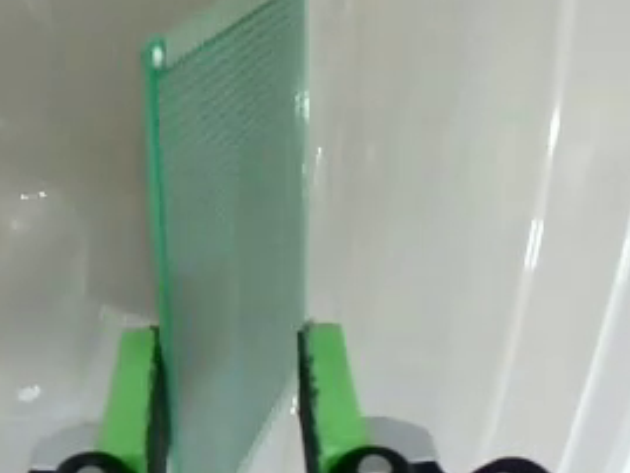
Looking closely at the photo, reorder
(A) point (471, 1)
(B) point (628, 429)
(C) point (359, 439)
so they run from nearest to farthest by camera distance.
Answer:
(C) point (359, 439) < (A) point (471, 1) < (B) point (628, 429)

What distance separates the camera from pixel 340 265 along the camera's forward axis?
9.25 inches

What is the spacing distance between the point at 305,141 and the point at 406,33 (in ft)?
0.125

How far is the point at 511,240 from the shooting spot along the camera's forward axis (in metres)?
0.263

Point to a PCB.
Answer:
[237,197]

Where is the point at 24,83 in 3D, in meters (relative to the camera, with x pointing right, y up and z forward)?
(-0.063, 0.032, 0.173)

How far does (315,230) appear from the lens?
0.737ft

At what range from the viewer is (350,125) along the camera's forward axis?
0.705 ft

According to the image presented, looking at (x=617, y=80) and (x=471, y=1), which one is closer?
(x=471, y=1)

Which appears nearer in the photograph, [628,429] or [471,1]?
[471,1]

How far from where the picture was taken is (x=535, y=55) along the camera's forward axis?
23.4 cm

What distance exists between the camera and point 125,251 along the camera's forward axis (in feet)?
0.668

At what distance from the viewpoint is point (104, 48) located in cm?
17.7

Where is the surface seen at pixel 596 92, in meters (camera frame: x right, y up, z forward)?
(0.088, 0.043, 0.252)

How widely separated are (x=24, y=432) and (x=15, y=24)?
111mm

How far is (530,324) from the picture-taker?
28.8 cm

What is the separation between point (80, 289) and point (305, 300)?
6.0 cm

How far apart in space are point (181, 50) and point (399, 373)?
166 mm
